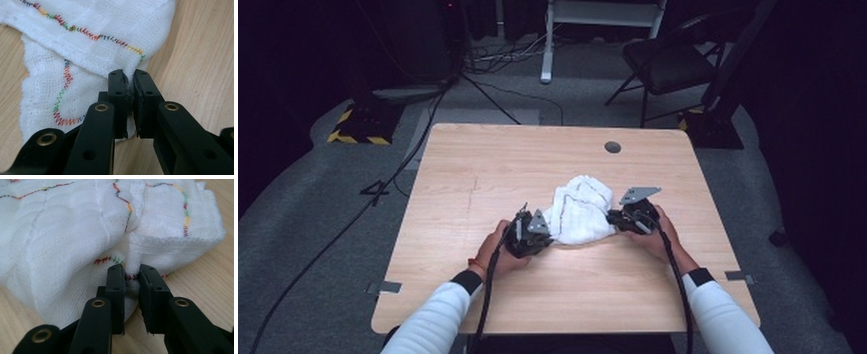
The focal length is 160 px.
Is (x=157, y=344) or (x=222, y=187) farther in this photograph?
(x=222, y=187)

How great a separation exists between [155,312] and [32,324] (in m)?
0.078

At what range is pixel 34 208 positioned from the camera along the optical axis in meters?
0.114

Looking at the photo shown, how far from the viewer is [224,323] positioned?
0.357 feet

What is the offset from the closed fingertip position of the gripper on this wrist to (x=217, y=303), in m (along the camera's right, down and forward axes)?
(0.065, 0.021, 0.003)

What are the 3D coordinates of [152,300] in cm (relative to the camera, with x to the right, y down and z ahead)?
(1.6, 1.5, 7.0)

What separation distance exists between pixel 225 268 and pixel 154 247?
0.240 feet

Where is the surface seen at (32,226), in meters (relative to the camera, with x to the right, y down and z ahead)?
(-0.052, -0.025, 0.097)

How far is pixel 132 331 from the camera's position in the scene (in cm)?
10.4

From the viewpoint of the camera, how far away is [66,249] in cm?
8.3

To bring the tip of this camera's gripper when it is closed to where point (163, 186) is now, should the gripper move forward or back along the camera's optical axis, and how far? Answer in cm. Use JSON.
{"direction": "forward", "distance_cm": 4.3}

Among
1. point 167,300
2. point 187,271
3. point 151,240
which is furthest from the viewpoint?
point 187,271

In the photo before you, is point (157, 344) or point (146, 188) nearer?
point (157, 344)

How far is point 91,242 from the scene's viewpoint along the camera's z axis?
8.6 cm

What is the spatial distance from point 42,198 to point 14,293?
0.081 meters

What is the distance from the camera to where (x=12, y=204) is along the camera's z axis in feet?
0.377

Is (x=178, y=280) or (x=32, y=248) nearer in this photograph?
(x=32, y=248)

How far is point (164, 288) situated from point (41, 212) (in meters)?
0.097

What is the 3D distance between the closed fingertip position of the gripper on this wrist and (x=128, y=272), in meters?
0.017

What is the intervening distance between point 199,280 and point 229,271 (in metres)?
0.028

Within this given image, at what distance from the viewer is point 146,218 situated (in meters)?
0.127

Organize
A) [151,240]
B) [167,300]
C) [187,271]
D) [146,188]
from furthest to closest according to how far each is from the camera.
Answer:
[146,188], [187,271], [151,240], [167,300]

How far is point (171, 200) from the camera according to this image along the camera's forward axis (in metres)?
0.141

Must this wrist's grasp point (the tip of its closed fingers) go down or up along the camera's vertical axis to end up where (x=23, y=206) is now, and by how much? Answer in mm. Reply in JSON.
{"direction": "up", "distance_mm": 52}

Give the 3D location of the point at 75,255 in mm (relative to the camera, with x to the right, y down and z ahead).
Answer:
(-21, -6, 82)

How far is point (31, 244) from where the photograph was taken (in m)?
0.088
